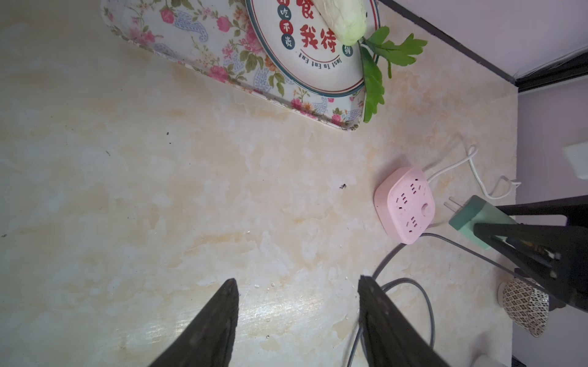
If I wanted my jaws lined up with the pink power strip, how far would I slide sideways (centimetres)? No need to be exact. Reply in plain English. Answer: The lateral offset of the pink power strip from the gripper fingertips is 16 cm to the right.
How far ahead of the fingertips, in the direction they point, is the pink power strip (centimetres)? No need to be exact. Reply in plain English. Answer: Ignoring sideways offset, the pink power strip is ahead of the fingertips along the gripper's axis by 20 cm.
